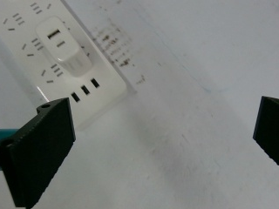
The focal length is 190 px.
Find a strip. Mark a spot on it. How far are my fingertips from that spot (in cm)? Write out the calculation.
Where the fingertips would meet: pixel (159, 115), depth ≈ 11.2 cm
Strip: pixel (99, 93), depth ≈ 22.4 cm
Forward = object depth - fingertip depth = 22.4 - 11.2 = 11.2 cm
Right of the fingertips ≈ -6.1 cm
Down from the fingertips ≈ -1.9 cm
Distance = √(forward² + right² + down²) = √(11.2² + (-6.1)² + (-1.9)²) = 12.9 cm
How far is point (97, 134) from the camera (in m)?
0.243
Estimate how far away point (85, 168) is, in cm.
23.4
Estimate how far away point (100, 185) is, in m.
0.232
